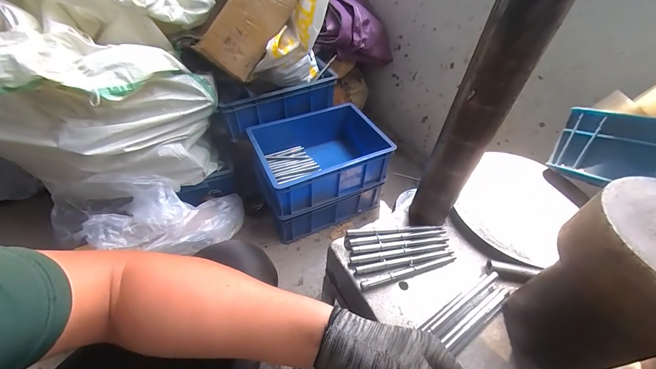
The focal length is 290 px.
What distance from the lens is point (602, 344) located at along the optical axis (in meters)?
0.290

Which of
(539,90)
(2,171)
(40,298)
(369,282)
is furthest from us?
(2,171)

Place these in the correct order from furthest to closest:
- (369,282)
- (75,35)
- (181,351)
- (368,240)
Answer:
(75,35) > (368,240) > (369,282) > (181,351)

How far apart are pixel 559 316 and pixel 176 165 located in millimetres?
908

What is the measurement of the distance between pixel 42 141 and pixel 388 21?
1.186m

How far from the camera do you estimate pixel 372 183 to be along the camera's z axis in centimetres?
97.2

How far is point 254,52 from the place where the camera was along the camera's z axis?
80.3 cm

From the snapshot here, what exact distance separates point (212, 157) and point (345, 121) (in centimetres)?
49.1

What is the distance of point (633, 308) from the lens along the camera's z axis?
9.60 inches

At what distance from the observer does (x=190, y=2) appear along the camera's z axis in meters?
0.832

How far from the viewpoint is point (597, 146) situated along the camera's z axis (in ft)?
1.657

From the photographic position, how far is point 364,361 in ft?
0.842

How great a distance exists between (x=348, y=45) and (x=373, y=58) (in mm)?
244

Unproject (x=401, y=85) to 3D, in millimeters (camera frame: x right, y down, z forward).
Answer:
(316, -426, 1241)

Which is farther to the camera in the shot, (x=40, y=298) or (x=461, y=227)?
(x=461, y=227)

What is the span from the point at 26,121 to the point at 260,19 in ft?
2.019

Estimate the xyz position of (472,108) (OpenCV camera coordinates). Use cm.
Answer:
(17.3, -9.1, 34.7)

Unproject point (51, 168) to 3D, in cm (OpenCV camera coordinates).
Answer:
(-72.8, -4.2, 76.2)

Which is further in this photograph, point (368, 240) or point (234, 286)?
point (368, 240)

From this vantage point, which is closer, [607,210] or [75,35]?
[607,210]

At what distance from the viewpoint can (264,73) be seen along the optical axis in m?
0.896

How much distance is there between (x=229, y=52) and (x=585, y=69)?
2.935 feet

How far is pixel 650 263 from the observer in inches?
8.94
